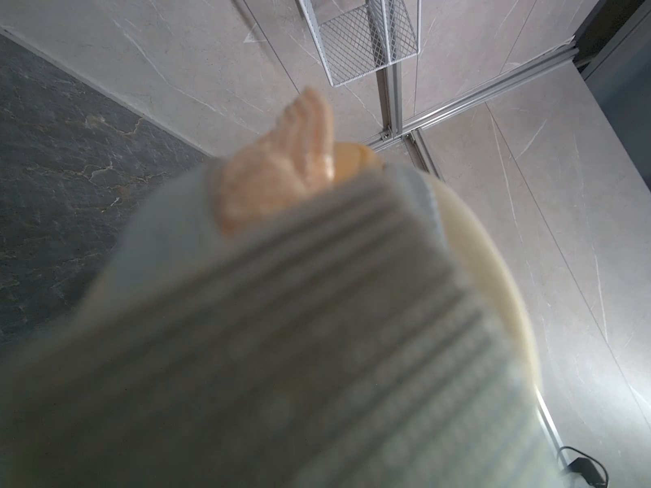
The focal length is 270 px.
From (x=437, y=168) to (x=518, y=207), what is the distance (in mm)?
235

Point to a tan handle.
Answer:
(282, 169)

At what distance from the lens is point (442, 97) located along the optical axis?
707 mm

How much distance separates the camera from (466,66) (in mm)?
618

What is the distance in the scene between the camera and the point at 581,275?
636mm

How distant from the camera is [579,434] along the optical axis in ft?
2.018

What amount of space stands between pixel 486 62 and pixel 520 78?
159 mm

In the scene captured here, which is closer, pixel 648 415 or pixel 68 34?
pixel 68 34

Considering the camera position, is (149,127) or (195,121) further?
(195,121)

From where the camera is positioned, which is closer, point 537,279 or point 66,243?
point 66,243

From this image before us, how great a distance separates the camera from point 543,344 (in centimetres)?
65.0

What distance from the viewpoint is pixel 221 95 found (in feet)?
1.598

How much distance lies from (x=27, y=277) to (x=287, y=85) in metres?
0.436

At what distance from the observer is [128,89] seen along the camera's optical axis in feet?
1.370

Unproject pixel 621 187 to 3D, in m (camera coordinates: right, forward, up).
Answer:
(0.755, 0.623, 0.134)

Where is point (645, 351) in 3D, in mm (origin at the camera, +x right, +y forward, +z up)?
(757, 587, -239)

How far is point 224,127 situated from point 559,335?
904mm

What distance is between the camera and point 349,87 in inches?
22.36
